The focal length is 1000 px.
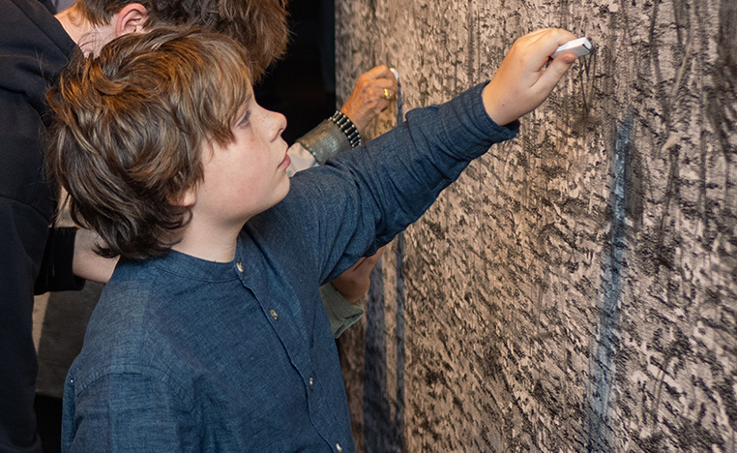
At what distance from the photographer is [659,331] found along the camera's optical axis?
0.91 metres

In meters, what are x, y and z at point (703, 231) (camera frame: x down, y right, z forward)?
(0.00, 0.27, 0.83)

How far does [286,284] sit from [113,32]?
0.46 metres

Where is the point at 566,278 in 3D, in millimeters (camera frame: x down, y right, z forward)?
(57, 217, 1120)

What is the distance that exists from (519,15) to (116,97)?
50cm

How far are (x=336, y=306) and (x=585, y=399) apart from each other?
740mm

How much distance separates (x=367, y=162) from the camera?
1304mm

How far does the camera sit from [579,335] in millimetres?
1092

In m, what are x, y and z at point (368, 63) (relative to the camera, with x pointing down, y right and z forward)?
(-0.35, 0.00, 2.16)

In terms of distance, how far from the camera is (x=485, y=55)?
137cm

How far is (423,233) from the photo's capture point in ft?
5.76

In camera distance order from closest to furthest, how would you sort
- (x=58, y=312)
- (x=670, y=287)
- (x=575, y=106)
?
(x=670, y=287) < (x=575, y=106) < (x=58, y=312)

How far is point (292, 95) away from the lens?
752 cm

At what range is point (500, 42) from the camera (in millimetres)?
1303

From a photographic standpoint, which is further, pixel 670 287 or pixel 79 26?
pixel 79 26

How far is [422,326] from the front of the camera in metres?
1.77

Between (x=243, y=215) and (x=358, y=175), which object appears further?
(x=358, y=175)

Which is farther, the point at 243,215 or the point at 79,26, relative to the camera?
the point at 79,26

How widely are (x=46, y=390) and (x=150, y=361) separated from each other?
1.45 metres

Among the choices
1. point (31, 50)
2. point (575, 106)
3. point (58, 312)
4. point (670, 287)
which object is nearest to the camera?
point (670, 287)

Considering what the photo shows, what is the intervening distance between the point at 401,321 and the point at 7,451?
0.86 m

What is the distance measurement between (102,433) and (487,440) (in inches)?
24.4

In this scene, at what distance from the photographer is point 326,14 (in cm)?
719
